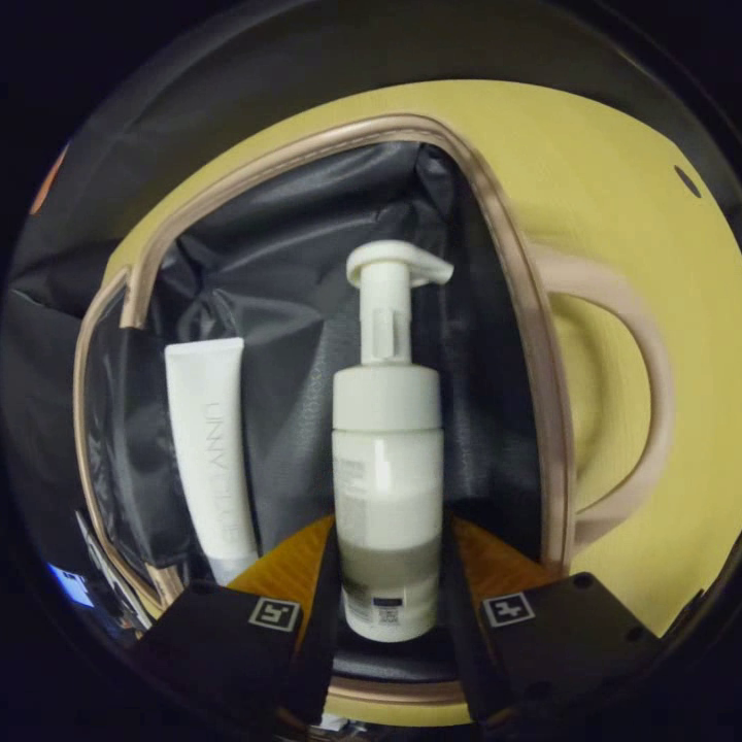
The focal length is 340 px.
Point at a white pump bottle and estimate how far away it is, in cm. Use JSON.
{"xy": [388, 453], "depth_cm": 10.3}
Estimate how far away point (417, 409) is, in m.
0.105
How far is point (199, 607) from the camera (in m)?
0.062
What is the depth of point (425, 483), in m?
0.104
